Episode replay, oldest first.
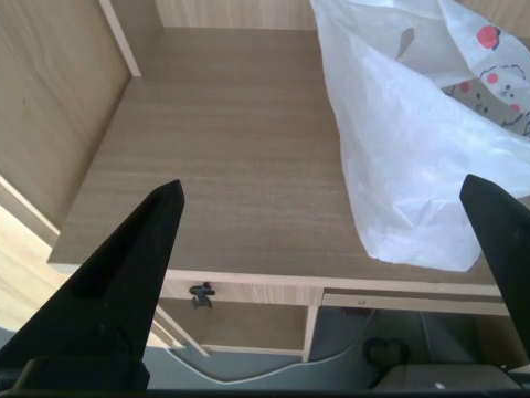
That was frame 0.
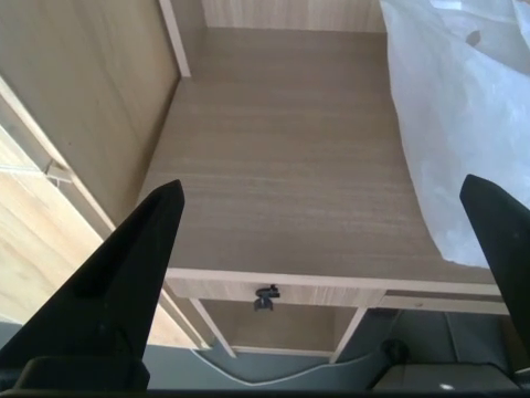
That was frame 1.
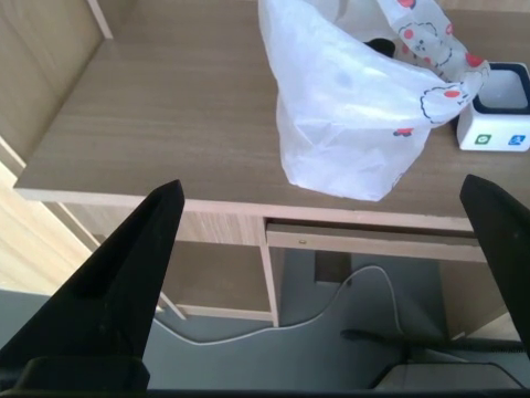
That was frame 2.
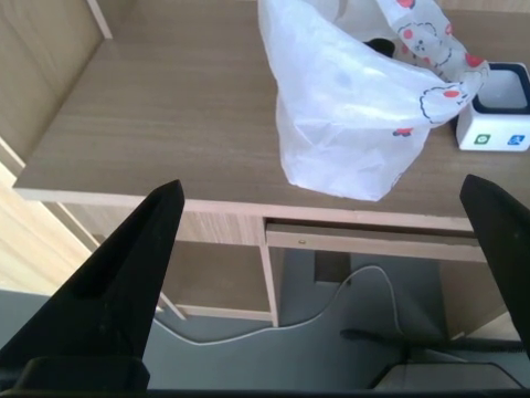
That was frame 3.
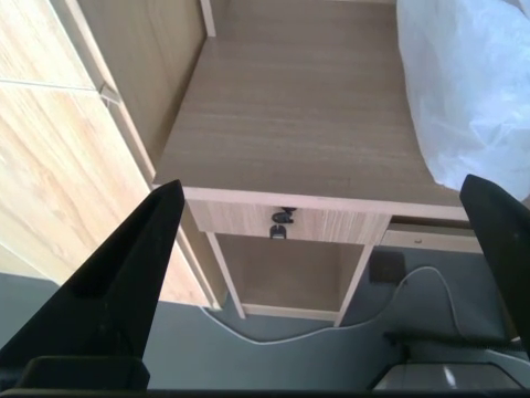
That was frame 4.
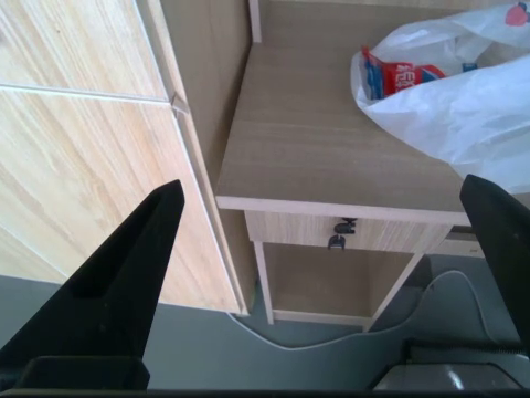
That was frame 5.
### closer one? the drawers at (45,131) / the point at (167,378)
the drawers at (45,131)

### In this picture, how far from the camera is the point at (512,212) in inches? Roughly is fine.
4 in

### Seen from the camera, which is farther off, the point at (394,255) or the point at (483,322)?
the point at (483,322)

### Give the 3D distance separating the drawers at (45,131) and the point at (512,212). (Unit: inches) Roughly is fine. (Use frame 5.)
20 in

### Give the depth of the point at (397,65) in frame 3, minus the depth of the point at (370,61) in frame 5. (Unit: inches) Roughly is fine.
-9 in

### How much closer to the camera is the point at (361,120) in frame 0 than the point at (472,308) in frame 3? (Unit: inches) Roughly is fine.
22 in

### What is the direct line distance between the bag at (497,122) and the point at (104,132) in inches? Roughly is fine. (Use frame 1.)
15 in

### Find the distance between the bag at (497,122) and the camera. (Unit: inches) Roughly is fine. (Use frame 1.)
11 in

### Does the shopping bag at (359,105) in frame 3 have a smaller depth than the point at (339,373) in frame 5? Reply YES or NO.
YES

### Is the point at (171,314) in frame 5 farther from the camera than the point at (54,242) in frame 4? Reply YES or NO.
YES

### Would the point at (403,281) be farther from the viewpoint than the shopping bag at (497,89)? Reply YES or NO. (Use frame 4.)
YES

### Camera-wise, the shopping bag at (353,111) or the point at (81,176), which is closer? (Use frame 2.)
the shopping bag at (353,111)

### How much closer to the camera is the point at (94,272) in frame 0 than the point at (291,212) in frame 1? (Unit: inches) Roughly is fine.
14 in

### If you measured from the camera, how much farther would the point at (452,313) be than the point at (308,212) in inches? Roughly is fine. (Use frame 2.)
21 in

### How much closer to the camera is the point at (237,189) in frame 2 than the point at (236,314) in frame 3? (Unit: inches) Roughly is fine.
22 in

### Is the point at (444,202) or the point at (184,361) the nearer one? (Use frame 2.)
the point at (444,202)

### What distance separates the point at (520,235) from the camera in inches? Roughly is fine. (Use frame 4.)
4 in

